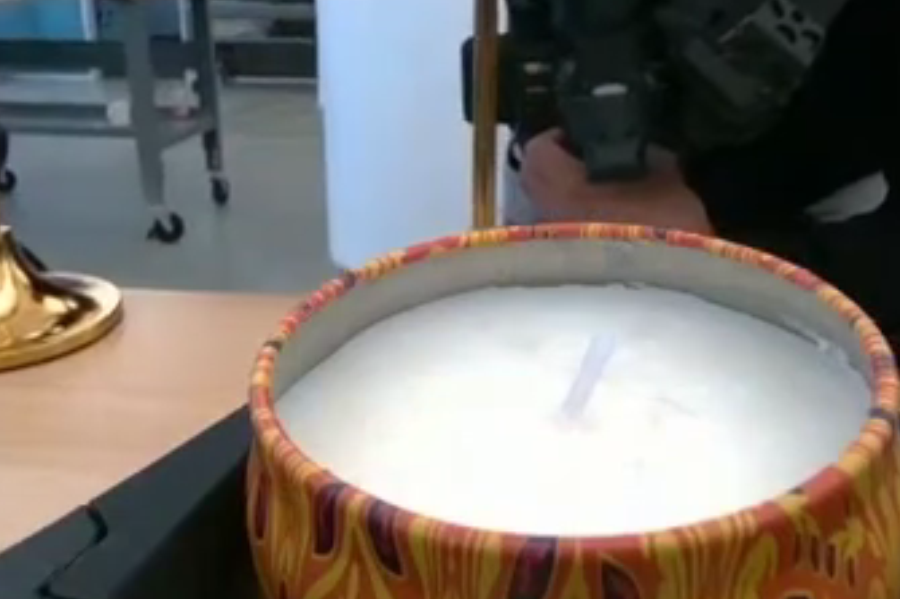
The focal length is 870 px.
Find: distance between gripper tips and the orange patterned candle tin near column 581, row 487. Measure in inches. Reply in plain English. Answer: Straight-line range from the fingertips to the orange patterned candle tin near column 581, row 487: 1.3in.
